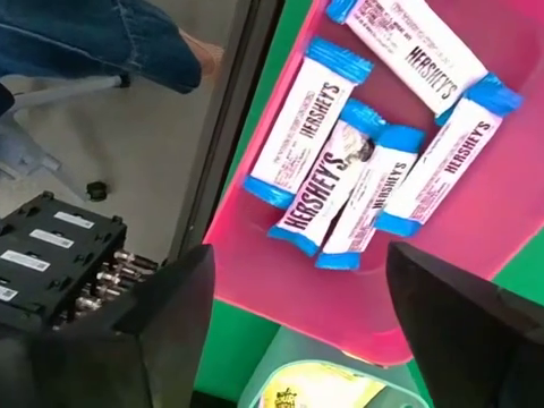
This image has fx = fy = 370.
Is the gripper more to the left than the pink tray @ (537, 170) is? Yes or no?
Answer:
Yes.
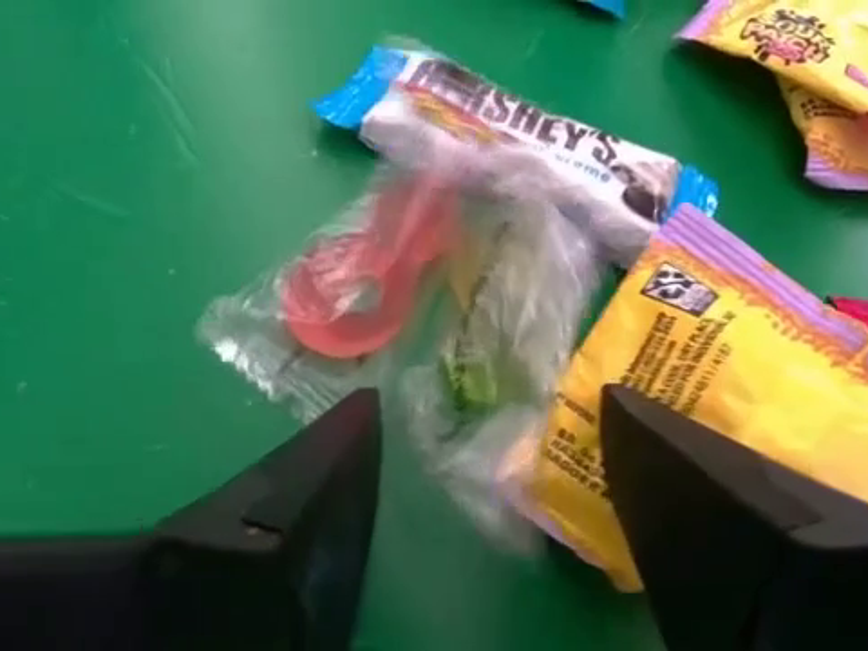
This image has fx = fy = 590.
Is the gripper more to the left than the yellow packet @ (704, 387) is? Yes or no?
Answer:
Yes.
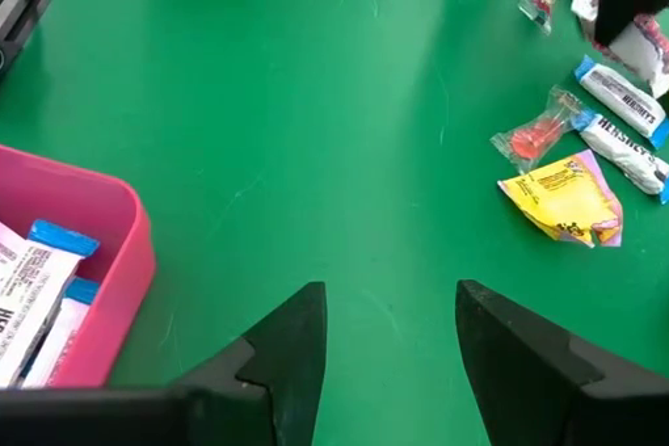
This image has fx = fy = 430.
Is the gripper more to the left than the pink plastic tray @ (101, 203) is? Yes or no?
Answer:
No.
